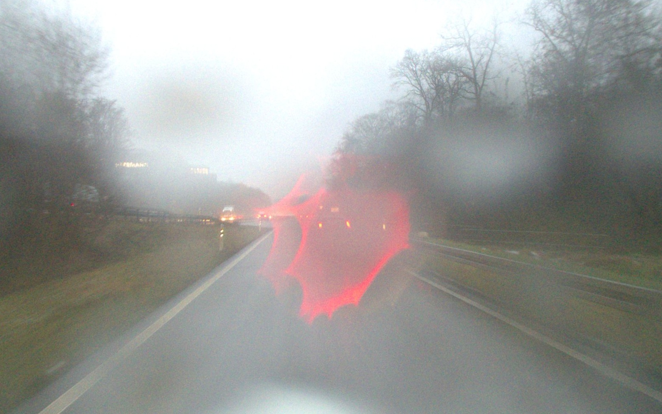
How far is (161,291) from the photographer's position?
1353 centimetres

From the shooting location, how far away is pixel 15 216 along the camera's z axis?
17839mm

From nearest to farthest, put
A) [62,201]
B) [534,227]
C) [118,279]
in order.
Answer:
[118,279], [62,201], [534,227]

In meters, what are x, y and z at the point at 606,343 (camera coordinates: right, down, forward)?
(3.38, 1.59, 8.47)

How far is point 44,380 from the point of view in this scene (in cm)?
640

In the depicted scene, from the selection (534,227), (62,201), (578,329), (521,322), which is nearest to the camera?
(578,329)

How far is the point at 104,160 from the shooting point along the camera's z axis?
22.0 m

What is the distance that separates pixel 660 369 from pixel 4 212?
14.6 metres

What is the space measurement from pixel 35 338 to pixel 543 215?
3446 cm

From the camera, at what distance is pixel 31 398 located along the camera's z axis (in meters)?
5.83

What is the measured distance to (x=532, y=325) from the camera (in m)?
9.73

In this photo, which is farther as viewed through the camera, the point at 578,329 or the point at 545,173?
the point at 545,173

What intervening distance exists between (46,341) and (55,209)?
1313 cm

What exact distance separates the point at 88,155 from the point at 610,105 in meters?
26.0

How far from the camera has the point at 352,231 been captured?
1077 inches

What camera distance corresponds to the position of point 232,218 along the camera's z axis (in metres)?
27.1

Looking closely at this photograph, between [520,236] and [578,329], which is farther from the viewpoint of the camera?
[520,236]

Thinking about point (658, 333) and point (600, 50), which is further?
point (600, 50)

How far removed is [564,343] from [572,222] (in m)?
30.6

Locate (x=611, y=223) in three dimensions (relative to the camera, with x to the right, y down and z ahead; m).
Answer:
(16.56, 0.92, 40.87)

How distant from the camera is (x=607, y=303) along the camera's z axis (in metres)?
8.89

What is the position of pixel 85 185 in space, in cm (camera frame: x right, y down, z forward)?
(-821, -69, 2290)

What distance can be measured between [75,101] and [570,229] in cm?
2497
